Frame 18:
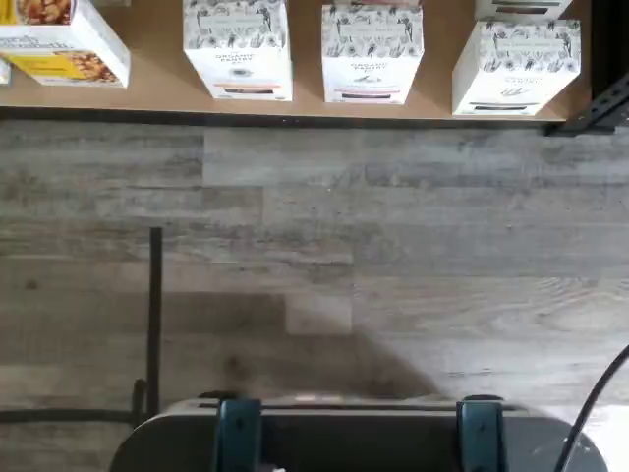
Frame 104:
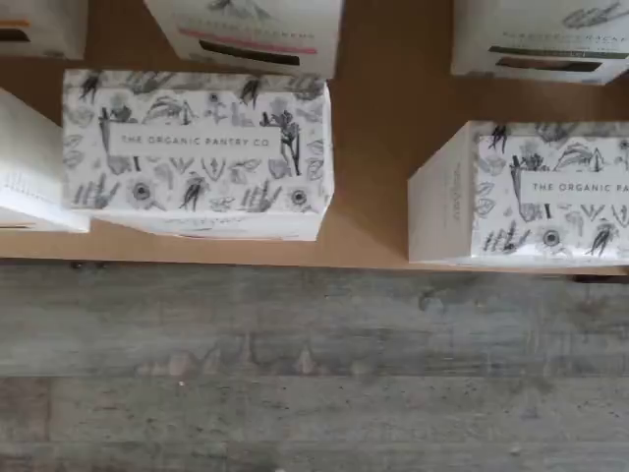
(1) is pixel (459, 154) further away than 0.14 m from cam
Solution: yes
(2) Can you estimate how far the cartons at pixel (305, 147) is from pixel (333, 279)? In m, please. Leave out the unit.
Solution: 0.266
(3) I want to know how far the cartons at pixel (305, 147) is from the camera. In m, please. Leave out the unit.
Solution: 0.267
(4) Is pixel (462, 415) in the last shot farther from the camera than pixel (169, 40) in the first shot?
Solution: no
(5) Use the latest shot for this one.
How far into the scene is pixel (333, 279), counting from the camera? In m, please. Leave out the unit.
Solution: 0.522
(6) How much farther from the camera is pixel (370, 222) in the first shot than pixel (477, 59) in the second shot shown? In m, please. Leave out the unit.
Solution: 0.522
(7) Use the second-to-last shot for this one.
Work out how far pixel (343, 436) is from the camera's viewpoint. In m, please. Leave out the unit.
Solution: 0.607
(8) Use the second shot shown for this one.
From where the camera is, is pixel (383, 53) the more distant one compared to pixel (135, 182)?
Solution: yes
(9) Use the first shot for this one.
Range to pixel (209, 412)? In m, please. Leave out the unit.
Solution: 0.621
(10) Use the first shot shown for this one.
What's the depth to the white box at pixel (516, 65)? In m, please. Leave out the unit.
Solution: 0.703
